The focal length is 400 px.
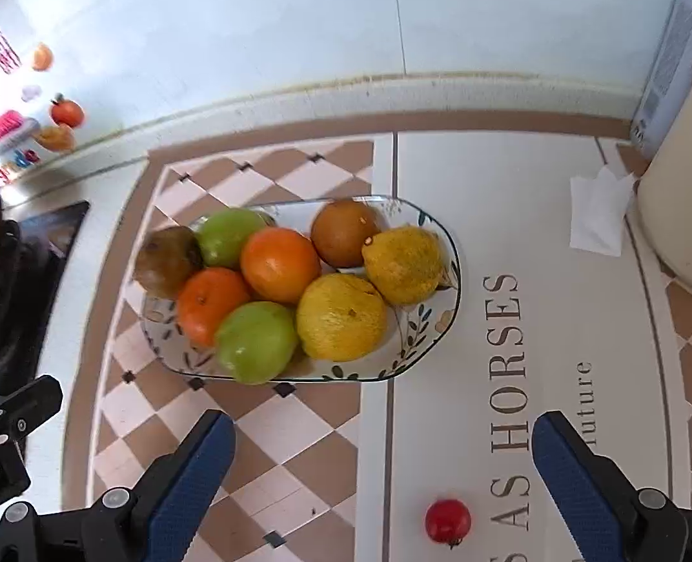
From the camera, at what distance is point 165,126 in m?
0.440

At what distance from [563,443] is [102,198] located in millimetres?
571

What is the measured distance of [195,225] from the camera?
1.316 feet

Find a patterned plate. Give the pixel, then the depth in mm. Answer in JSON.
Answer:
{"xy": [425, 341], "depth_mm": 272}

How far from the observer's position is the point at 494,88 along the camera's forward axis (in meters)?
0.370

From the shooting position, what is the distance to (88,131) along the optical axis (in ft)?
1.473

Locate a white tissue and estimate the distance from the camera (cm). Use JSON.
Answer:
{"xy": [598, 219], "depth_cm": 29.5}

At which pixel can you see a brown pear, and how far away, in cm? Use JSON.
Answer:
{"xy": [167, 260], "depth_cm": 29.5}

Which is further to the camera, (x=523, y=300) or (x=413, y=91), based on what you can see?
(x=413, y=91)

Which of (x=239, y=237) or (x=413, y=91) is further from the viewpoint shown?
(x=413, y=91)

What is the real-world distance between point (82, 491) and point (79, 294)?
0.223 metres

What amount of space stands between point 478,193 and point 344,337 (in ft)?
0.634

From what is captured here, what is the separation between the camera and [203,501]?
3.44 inches

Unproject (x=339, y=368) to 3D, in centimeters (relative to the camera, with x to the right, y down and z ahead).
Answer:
(-0.5, 6.2, 27.9)

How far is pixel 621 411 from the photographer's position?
0.237 metres

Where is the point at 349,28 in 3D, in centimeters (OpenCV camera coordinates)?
(-0.2, -24.7, 33.4)

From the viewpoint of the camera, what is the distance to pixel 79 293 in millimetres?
400

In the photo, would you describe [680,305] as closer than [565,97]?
Yes

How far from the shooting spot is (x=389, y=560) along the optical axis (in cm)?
22.7

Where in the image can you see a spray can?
(685, 54)

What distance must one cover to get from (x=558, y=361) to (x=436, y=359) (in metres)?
0.095
